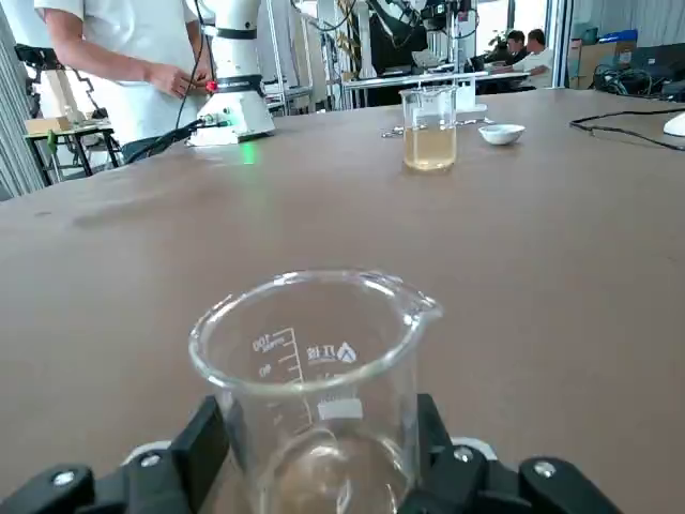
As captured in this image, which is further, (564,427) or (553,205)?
(553,205)

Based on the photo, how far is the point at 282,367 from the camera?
14.2 cm

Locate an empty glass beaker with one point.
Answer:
[311,364]

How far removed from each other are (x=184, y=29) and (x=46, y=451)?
5.057 feet

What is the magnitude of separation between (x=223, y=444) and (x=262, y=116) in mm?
1046

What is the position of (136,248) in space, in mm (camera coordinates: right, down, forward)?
(-194, -9, 386)

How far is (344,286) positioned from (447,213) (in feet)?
0.894

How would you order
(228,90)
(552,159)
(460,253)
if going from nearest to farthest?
(460,253) < (552,159) < (228,90)

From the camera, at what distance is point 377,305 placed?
134 mm

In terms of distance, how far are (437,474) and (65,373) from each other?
0.208 meters

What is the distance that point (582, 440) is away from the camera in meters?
0.147

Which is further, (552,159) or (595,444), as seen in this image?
(552,159)

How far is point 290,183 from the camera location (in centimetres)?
56.5

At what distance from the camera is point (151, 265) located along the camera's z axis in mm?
343

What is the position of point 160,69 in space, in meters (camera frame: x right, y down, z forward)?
(-0.550, -0.568, 1.231)

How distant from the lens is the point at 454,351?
0.201 meters

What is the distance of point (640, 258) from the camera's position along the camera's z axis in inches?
10.54

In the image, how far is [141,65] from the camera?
1.221 m
